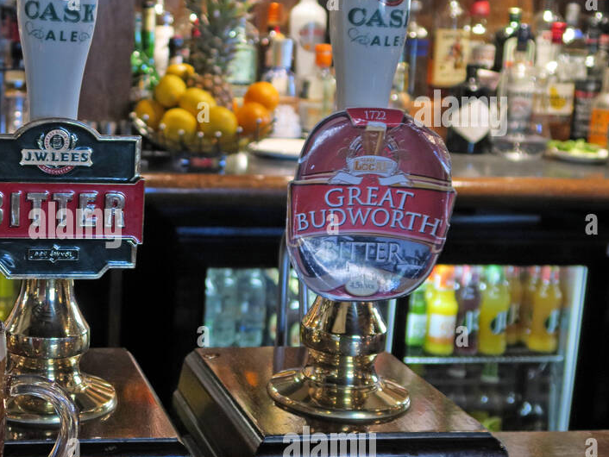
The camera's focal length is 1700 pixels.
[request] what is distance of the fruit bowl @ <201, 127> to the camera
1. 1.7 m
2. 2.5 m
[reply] 2. 2.5 m
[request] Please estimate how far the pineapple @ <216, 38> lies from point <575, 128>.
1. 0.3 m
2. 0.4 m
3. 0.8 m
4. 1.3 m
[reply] 3. 0.8 m
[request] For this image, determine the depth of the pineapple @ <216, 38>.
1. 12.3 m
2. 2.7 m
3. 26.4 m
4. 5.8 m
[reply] 2. 2.7 m
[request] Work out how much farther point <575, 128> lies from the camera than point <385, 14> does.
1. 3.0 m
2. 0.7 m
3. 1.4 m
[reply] 3. 1.4 m
